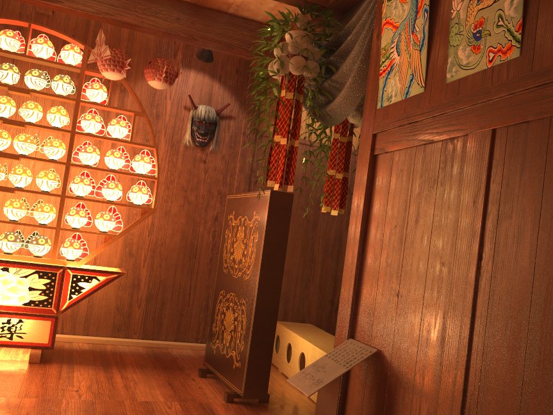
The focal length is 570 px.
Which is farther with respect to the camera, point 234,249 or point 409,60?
point 234,249

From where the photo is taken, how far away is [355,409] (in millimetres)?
2441

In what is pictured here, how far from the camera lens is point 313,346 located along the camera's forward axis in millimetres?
3634

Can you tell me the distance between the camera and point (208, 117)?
4.76m

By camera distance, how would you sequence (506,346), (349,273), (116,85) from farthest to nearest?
(116,85) > (349,273) > (506,346)

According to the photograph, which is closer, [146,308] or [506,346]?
[506,346]

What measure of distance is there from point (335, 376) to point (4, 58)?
11.7ft

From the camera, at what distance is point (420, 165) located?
2.26 m

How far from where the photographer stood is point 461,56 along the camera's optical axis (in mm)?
2045

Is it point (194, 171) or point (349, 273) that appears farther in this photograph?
point (194, 171)

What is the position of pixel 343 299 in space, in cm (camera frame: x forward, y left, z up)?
(266, -31, -43)

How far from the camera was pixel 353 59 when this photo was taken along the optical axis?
3.11 metres

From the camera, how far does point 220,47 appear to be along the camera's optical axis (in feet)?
13.4

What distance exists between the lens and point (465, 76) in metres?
2.01

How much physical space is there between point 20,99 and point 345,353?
3.30 meters

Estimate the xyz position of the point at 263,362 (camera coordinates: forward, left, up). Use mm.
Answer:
(3247, 77, -888)

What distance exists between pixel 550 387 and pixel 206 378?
2668mm

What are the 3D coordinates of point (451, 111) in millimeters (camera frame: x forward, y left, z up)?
(2082, -648, 353)

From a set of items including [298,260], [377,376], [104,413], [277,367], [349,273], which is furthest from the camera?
[298,260]

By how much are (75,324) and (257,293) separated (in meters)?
1.96

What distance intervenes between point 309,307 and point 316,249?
527 mm

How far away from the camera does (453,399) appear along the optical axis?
1838 millimetres

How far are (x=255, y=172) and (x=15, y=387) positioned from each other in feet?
8.54
